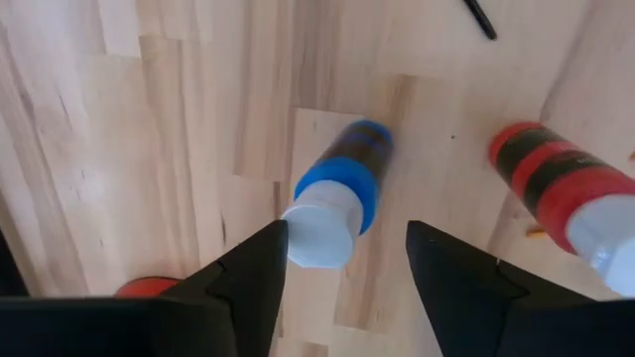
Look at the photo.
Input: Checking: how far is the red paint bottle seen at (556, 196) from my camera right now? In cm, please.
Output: 12.2 cm
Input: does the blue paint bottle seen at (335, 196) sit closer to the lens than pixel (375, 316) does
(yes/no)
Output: yes
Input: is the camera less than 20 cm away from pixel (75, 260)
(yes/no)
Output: no
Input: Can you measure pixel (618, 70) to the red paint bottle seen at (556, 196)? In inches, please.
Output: 3.6 in
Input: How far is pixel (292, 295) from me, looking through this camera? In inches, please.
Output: 10.1 in
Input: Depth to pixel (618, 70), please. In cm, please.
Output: 15.9 cm
